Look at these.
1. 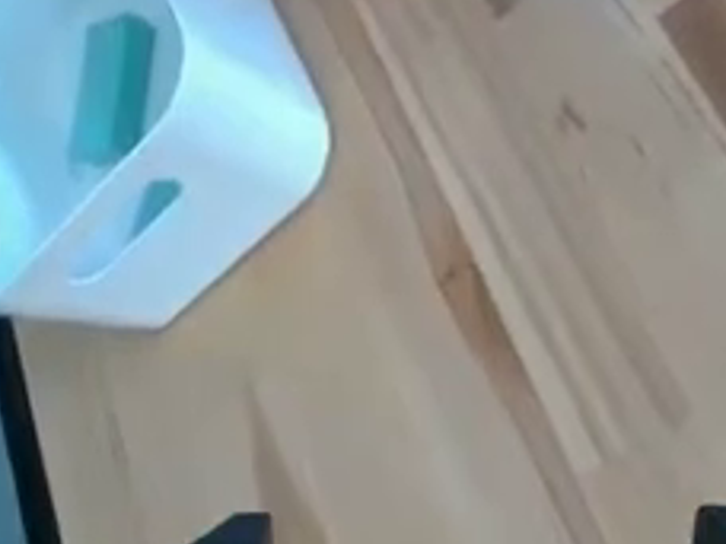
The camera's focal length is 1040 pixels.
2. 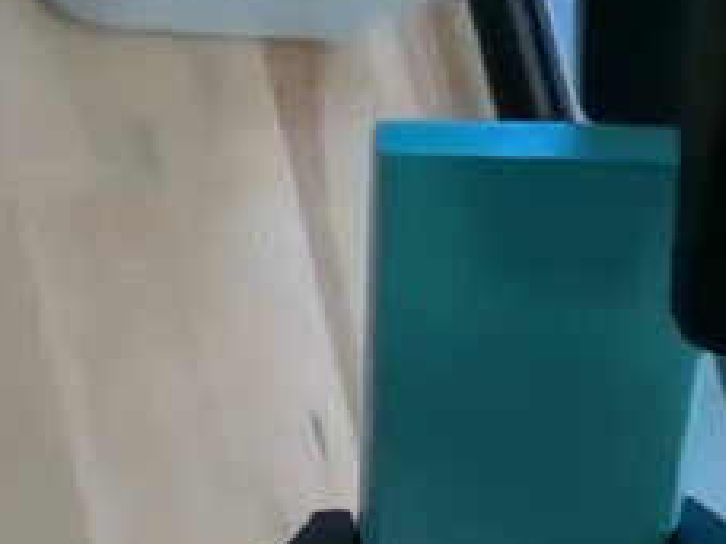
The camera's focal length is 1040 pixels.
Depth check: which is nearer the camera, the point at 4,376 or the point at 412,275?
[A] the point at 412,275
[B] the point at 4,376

A

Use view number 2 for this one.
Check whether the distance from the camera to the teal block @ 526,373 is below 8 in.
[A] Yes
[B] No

A

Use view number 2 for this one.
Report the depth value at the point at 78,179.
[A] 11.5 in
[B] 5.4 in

A

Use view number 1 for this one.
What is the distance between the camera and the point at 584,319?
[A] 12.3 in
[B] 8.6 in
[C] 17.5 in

A

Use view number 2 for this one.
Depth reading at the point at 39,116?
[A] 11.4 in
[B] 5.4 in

A

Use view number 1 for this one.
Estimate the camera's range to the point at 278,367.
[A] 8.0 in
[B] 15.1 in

B

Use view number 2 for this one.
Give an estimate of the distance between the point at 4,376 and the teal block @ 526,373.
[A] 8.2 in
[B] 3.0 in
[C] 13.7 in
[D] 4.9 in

A

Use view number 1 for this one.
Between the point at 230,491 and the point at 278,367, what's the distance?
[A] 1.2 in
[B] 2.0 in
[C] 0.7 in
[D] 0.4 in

B

